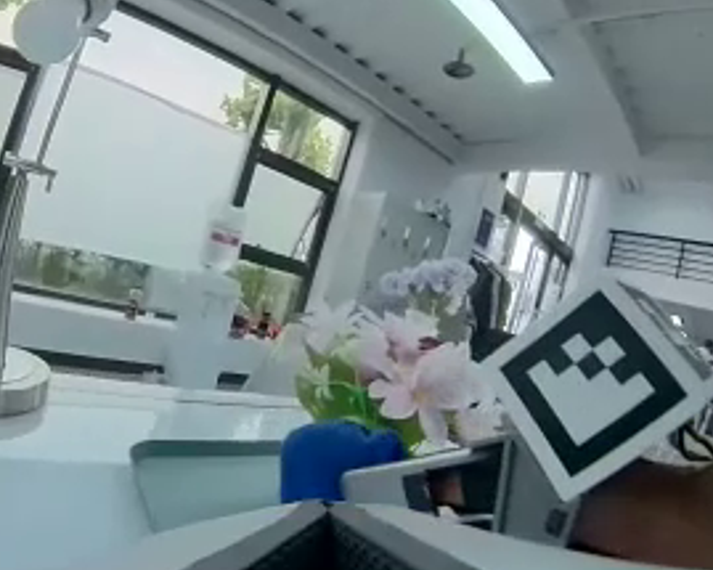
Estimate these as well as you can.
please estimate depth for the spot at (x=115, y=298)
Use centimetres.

274.6 centimetres

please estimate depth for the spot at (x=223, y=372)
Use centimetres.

308.0 centimetres

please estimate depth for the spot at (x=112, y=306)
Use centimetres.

272.5 centimetres

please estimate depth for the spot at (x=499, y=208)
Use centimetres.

499.2 centimetres

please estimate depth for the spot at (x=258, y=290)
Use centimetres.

353.4 centimetres

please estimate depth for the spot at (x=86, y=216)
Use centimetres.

250.2 centimetres

